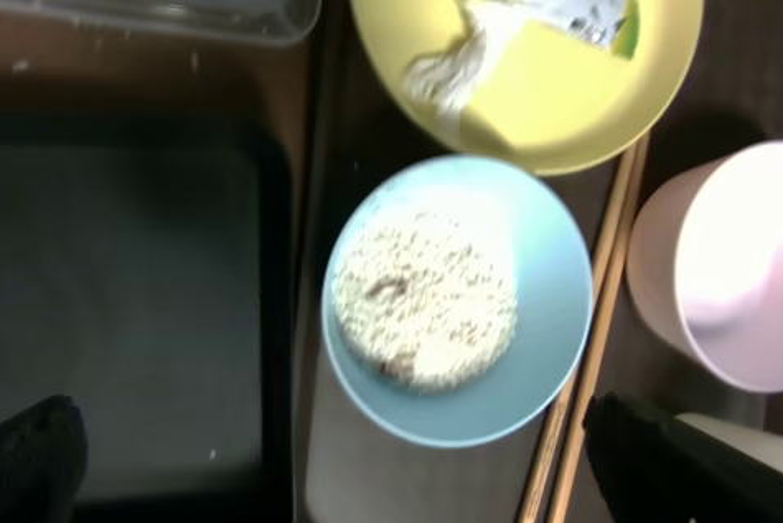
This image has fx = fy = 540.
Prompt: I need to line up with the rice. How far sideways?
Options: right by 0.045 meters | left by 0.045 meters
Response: right by 0.045 meters

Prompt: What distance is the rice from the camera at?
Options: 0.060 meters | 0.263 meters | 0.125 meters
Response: 0.263 meters

